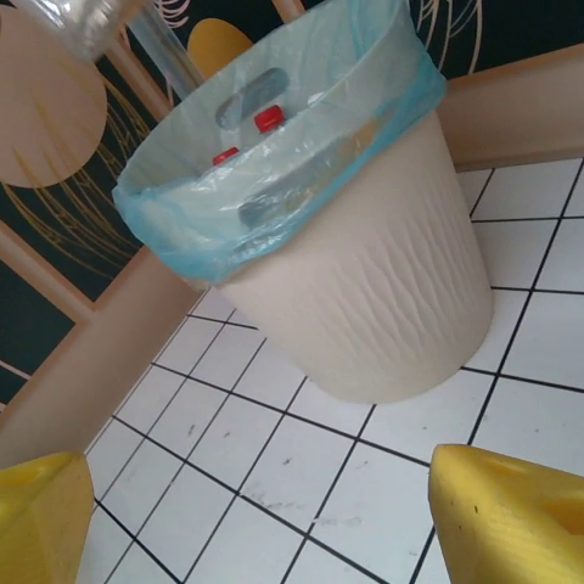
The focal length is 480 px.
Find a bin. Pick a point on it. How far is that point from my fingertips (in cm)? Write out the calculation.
Where the fingertips would meet: at (257, 474), depth ≈ 9.3 cm
Bin: at (332, 230), depth ≈ 32.1 cm
Forward = object depth - fingertip depth = 32.1 - 9.3 = 22.8 cm
Right of the fingertips ≈ 5.5 cm
Down from the fingertips ≈ -7.9 cm
Distance = √(forward² + right² + down²) = √(22.8² + 5.5² + (-7.9)²) = 24.7 cm
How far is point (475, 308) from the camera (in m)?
0.436
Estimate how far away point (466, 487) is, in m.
0.077
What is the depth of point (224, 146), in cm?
51.6
